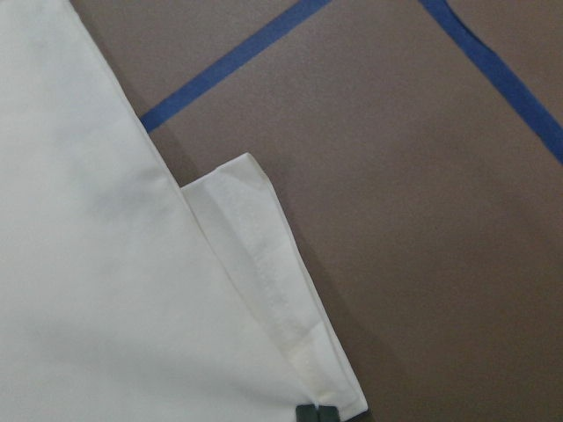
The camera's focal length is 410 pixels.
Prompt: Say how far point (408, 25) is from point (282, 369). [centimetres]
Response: 16.1

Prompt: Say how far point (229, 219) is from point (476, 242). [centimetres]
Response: 10.5

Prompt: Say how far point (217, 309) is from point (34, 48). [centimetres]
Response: 16.8

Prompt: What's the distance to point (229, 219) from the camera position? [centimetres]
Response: 18.2

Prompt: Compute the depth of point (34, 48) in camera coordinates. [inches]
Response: 8.4

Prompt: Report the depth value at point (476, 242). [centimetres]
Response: 16.6

